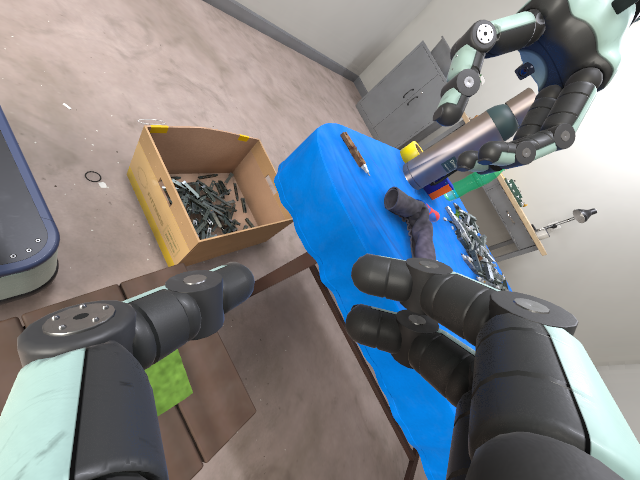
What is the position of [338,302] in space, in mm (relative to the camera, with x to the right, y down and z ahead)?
(33, 111, 440)

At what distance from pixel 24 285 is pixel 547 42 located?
3.053 feet

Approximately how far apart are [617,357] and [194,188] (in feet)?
13.908

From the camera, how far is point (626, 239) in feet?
7.760

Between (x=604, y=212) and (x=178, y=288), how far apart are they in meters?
3.644

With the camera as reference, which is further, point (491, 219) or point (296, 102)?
point (491, 219)

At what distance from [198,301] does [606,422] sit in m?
0.121

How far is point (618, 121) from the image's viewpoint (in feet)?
7.265

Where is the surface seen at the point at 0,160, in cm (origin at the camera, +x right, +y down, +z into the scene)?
(-63.4, -15.8, 49.3)

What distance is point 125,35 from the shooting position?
3.718 ft

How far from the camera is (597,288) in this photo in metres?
2.565

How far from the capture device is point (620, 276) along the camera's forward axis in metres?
2.450

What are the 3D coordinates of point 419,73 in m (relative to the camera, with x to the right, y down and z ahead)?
(1.039, -1.738, 2.590)

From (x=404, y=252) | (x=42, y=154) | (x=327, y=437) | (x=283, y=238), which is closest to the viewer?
(x=404, y=252)

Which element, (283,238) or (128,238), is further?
(283,238)

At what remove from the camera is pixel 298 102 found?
204.9 cm

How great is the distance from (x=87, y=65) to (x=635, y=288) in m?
4.375

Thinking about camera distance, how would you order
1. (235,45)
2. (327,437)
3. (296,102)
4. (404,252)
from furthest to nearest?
(296,102) → (235,45) → (327,437) → (404,252)

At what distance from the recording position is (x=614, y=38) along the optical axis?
0.219 m

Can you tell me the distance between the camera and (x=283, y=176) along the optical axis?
464 mm

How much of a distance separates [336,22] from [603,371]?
177.75 inches

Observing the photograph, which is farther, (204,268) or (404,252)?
(204,268)

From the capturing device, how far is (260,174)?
1122mm
